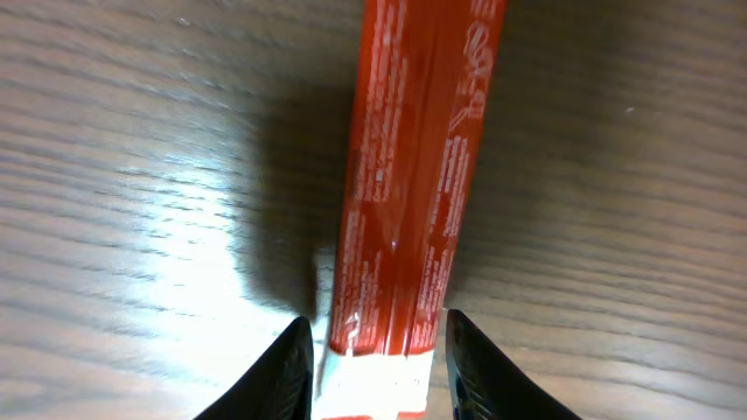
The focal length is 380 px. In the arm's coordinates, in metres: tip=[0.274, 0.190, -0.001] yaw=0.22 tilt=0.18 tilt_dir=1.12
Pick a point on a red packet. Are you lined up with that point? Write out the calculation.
Red packet: pixel (428, 44)
Where the gripper would land: (369, 347)
Gap right in the picture ≈ 0.012 m
Gap up in the picture ≈ 0.070 m
Picture right, in the arm's axes = (cos(yaw), sin(yaw)) = (cos(0.22), sin(0.22)) = (0.976, 0.218)
Picture up, in the arm's axes = (-sin(yaw), cos(yaw)) = (-0.218, 0.976)
Move = gap right × picture right + gap up × picture up = 0.012 × (0.976, 0.218) + 0.070 × (-0.218, 0.976) = (-0.004, 0.071) m
Goal = tip + move = (0.274, 0.190) + (-0.004, 0.071) = (0.270, 0.261) m
Length of the move = √((-0.004)² + 0.071²) = 0.071 m
Lined up (within 0.02 m)? 0.071 ≥ 0.02, so no
